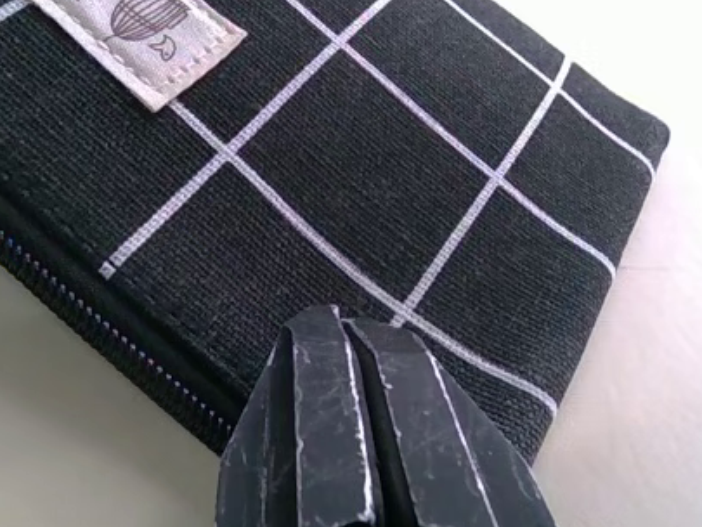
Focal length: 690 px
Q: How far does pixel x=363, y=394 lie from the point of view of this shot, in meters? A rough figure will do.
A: 0.07 m
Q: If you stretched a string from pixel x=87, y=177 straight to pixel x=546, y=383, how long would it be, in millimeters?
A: 82 mm
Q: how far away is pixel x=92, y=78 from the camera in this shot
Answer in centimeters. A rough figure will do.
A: 11 cm
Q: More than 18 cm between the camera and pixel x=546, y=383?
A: no
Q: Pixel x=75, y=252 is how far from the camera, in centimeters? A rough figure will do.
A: 9 cm
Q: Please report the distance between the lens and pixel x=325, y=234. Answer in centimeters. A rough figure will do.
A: 11 cm
